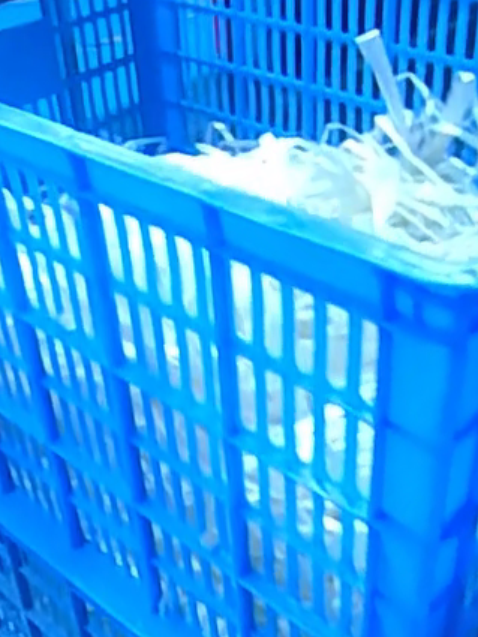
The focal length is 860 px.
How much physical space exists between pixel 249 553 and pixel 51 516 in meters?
0.271

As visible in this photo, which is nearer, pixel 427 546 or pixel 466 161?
pixel 427 546

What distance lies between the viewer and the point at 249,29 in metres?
0.908

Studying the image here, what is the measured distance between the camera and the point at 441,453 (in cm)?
38.0

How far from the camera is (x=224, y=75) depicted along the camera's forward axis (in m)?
0.966

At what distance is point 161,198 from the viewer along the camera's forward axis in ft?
1.318

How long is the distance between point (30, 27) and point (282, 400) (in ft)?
1.997

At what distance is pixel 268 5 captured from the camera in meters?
0.866

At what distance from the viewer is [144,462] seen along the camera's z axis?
58.6 cm

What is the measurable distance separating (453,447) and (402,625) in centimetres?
13.5

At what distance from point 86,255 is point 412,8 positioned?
44.9cm

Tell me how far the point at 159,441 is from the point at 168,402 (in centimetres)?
6.7

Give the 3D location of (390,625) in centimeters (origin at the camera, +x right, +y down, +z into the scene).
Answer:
(8.1, 16.4, 46.9)

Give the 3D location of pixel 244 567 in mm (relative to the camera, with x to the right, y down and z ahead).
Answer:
(4, 154, 541)

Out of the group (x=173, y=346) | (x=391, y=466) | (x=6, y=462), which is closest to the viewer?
(x=391, y=466)

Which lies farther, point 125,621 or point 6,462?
point 6,462

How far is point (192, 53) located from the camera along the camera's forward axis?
0.972 metres

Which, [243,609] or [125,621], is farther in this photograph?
[125,621]

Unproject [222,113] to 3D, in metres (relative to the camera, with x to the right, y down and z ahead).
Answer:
(-0.019, -0.237, 0.989)

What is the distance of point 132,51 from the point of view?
99.7cm

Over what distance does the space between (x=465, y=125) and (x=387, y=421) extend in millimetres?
470

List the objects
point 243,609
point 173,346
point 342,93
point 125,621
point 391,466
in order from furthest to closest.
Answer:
1. point 342,93
2. point 125,621
3. point 243,609
4. point 173,346
5. point 391,466

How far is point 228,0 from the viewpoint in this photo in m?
0.907
